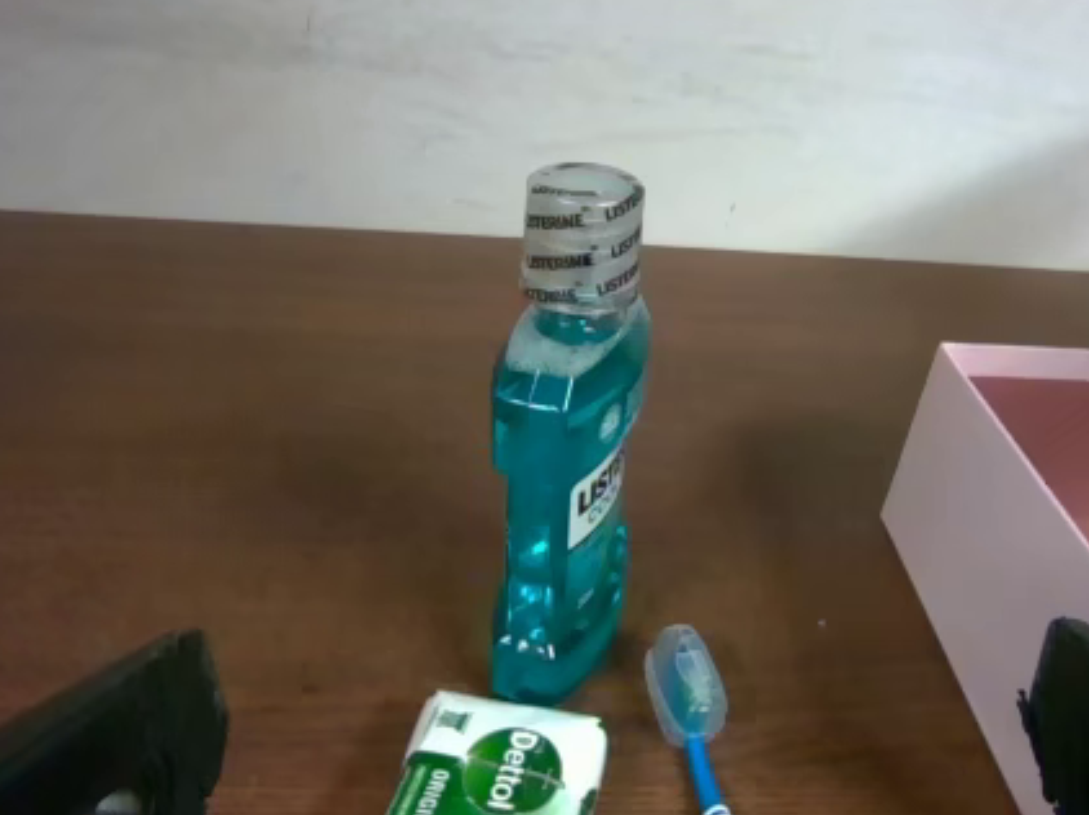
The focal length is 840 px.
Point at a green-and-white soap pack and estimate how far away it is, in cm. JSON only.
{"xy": [504, 762], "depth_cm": 23.1}
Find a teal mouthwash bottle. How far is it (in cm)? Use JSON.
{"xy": [576, 346], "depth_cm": 22.4}
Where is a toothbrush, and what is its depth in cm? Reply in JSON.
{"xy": [679, 677], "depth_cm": 27.6}
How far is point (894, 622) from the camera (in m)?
0.332
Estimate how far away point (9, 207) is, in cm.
58.3
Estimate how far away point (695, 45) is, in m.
0.560
